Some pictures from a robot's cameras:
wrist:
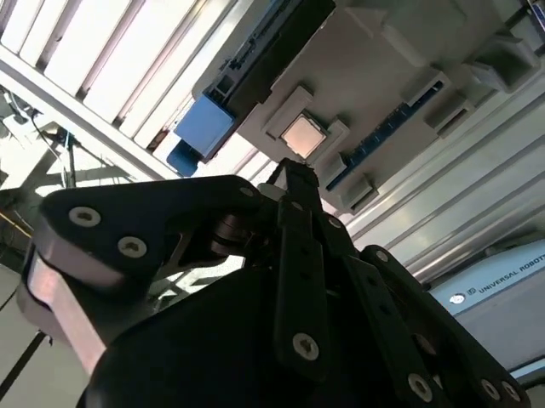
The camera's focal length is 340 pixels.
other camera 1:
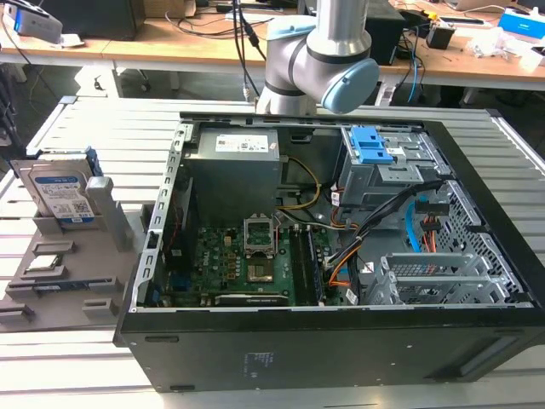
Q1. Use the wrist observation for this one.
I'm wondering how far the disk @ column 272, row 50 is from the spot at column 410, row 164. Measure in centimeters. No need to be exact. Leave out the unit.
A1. 25

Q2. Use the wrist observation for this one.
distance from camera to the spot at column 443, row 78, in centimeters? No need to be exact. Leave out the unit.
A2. 28

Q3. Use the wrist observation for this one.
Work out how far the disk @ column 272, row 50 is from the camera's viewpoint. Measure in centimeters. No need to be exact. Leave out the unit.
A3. 16

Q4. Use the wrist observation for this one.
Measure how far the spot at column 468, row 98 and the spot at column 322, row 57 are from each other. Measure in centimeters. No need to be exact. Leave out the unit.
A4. 14

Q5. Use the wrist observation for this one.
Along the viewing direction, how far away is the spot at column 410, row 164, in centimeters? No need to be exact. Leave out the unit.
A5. 35

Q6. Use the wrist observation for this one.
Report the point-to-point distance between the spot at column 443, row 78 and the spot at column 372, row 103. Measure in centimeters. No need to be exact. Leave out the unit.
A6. 6

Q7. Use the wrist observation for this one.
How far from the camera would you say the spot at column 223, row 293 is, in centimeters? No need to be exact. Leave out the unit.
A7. 8

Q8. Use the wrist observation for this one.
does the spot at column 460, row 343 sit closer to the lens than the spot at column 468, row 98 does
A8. Yes.

